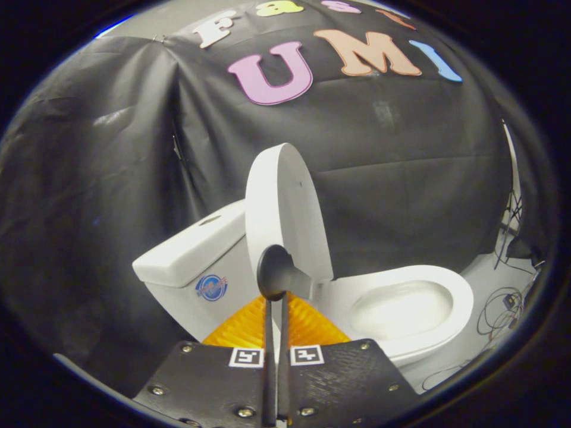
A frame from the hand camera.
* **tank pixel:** (188,252)
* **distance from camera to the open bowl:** 38 cm
